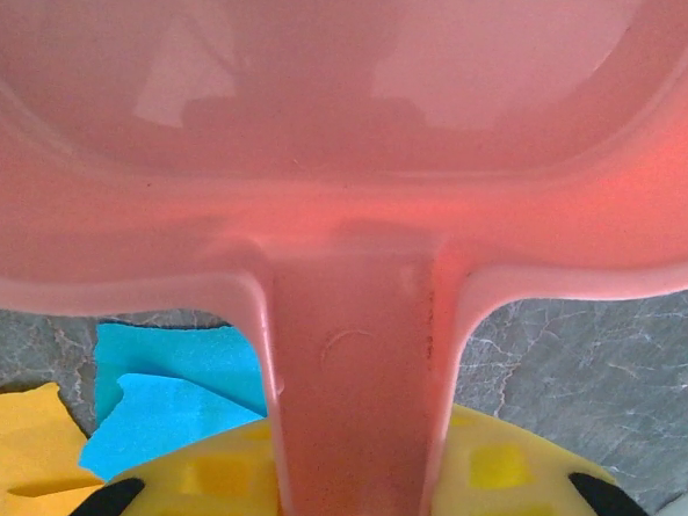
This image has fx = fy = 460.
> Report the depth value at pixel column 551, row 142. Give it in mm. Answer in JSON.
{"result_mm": 85}
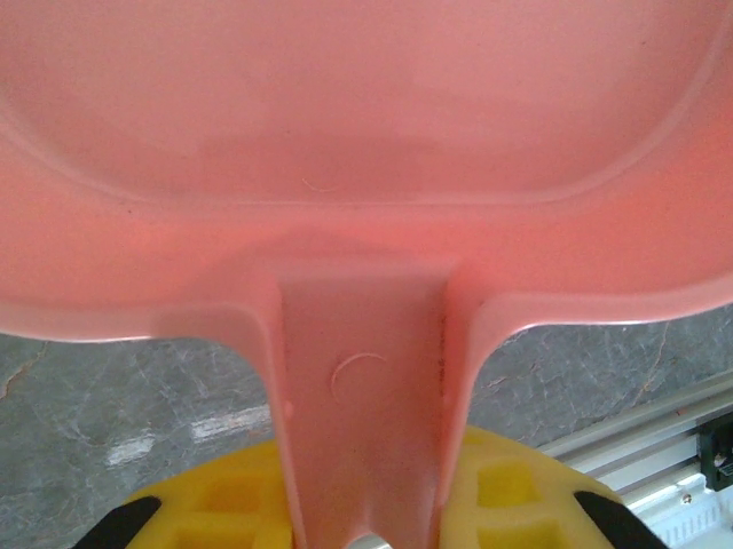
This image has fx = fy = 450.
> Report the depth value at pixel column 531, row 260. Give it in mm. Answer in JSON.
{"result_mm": 65}
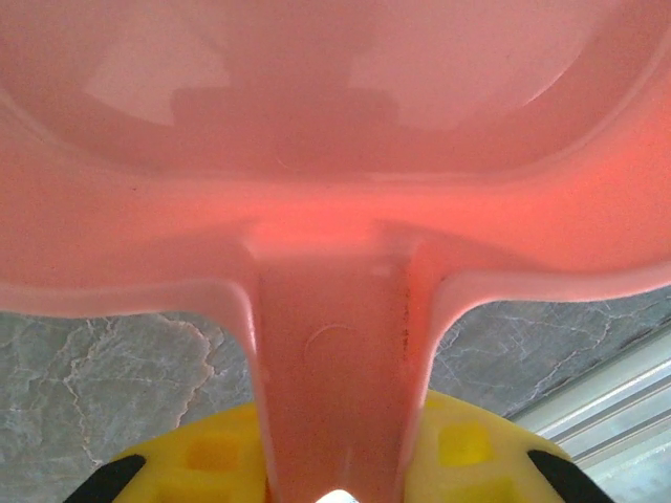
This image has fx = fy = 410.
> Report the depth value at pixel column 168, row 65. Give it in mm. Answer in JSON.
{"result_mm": 72}
